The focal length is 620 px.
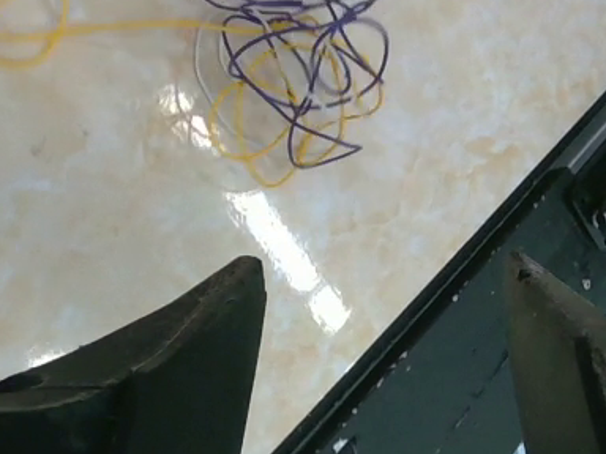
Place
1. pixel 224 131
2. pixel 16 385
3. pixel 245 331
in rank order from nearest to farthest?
pixel 16 385
pixel 245 331
pixel 224 131

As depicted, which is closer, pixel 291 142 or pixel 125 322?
pixel 125 322

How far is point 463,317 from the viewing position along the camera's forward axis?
407 millimetres

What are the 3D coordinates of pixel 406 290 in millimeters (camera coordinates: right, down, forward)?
(66, 40, 390)

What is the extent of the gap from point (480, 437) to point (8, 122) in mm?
332

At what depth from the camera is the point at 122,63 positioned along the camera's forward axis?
1.035 ft

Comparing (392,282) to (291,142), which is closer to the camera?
(291,142)

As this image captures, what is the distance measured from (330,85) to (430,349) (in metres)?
0.178

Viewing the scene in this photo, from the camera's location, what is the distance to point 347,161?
1.224 ft

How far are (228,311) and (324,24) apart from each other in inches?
11.23

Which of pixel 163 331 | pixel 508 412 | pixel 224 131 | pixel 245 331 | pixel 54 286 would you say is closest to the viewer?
pixel 163 331

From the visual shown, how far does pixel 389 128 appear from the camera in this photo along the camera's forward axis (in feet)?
1.270

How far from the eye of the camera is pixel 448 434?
39.5 cm

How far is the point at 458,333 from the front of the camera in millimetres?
404

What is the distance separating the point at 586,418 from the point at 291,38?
1.013 feet

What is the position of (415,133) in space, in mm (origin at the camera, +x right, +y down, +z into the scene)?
(74, -61, 396)

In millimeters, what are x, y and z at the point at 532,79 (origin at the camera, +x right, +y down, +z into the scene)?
(175, -112, 447)

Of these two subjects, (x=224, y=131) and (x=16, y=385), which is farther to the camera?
(x=224, y=131)

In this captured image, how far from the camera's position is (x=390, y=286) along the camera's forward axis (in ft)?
1.262

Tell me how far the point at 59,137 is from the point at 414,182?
0.683 feet

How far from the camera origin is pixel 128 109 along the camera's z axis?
1.039 ft

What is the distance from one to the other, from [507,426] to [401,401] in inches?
3.55

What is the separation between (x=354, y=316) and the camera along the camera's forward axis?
0.372 metres
